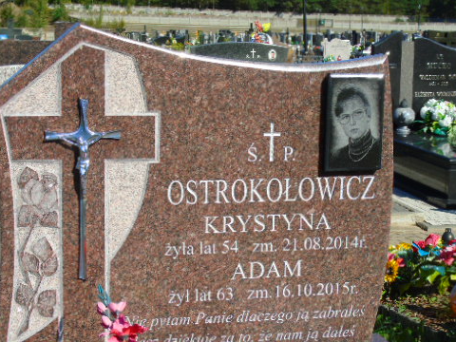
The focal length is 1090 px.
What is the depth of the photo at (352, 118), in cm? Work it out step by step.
Endpoints: (355, 74), (351, 175)
Real size ≈ 28.8 cm
Size in pixels = √((355 - 351)² + (175 - 74)²) = 101 px
Depth = focal length · real size / size in pixels = 1090 · 28.8 / 101 = 310.8 cm
